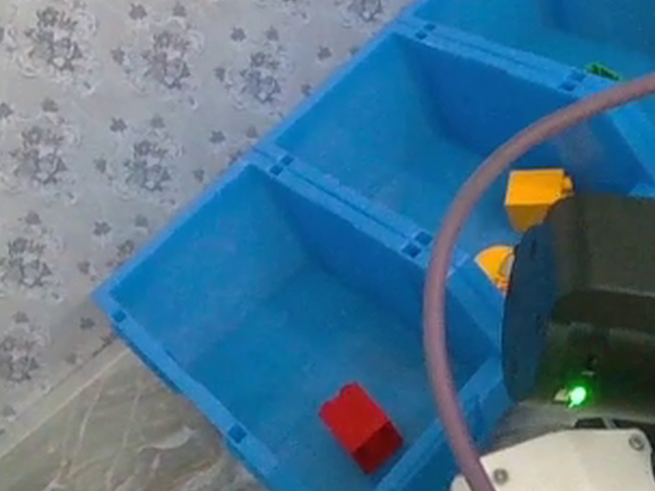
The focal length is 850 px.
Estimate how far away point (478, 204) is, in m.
0.65
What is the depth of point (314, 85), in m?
0.73
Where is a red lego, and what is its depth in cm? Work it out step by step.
Location: (357, 425)
Endpoints: (340, 447), (384, 409)
Size in the image = √((384 − 340)² + (447 − 409)²) = 58 px
Real size ≈ 3.6 cm
Distance = focal length × real size / size in the image = 850 × 3.6 / 58 = 52.8 cm
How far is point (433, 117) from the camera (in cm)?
70.1
